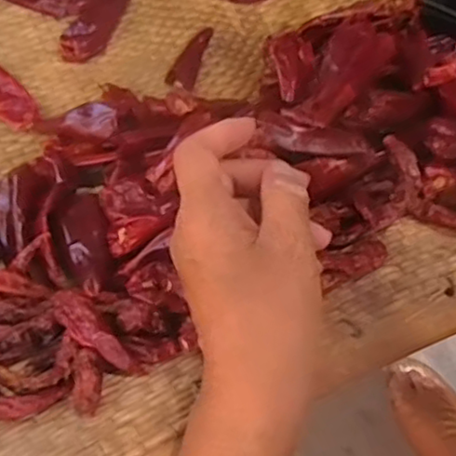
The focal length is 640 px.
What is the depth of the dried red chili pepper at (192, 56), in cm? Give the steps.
Opposite edges: (204, 28), (182, 91)
Real size ≈ 5.1 cm
Size in the image = √((204 − 182)² + (91 − 28)²) = 67 px
Distance from the camera = focal length × real size / size in the image = 640 × 5.1 / 67 = 48.7 cm
